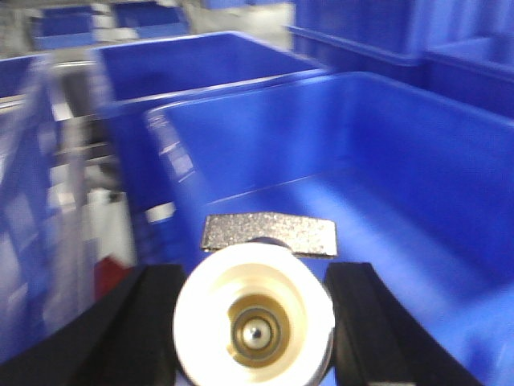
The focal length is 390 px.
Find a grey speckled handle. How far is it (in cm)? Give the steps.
Position in the image: (269, 233)
Endpoints: (203, 230), (336, 237)
Span in the image = sqrt((336 - 203)^2 + (237 - 230)^2) = 133 px
Physical span ≈ 3.8 cm
Depth = focal length * physical span / span in the image = 390 * 3.8 / 133 = 11.1 cm
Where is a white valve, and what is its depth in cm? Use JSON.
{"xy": [254, 322], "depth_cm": 10.0}
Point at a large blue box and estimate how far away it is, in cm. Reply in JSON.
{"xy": [385, 185], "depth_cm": 58.9}
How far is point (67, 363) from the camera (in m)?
0.067
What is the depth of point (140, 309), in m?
0.090
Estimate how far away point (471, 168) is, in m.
0.451
